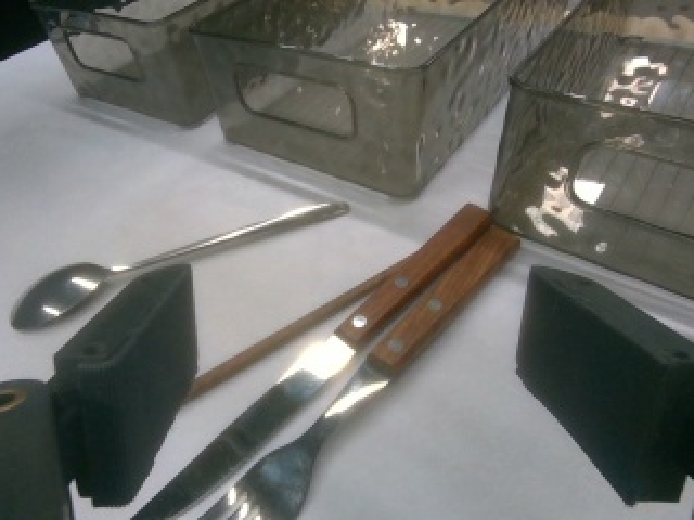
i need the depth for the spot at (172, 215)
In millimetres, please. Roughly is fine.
274mm
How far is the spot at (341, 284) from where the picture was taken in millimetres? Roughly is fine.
228mm
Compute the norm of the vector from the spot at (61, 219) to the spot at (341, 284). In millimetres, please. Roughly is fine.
184mm
